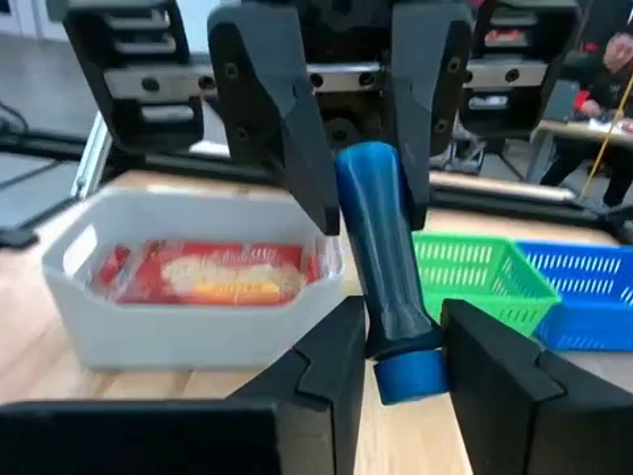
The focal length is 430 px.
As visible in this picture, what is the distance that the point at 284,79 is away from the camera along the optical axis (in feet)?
0.448

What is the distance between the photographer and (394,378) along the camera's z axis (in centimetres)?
9.4

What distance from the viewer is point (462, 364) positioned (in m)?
0.083

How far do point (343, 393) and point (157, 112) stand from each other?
0.496 ft

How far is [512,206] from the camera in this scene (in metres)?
0.624

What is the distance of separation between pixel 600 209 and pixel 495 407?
69.9cm

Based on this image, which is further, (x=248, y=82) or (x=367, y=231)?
(x=248, y=82)

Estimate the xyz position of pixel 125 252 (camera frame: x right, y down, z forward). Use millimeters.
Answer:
(-159, 13, 375)

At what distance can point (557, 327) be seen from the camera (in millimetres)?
340

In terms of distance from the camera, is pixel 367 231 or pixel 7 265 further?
pixel 7 265

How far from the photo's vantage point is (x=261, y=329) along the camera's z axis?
0.972ft

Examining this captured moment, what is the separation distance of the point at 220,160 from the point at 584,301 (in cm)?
54.3

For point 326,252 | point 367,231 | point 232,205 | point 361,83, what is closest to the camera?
point 367,231

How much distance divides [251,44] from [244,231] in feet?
0.897

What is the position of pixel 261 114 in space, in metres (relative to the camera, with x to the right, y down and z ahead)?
(-0.019, -0.045, 0.157)

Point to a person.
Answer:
[615,60]

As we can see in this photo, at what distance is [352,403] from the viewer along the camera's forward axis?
0.255 ft

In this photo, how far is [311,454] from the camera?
47 millimetres
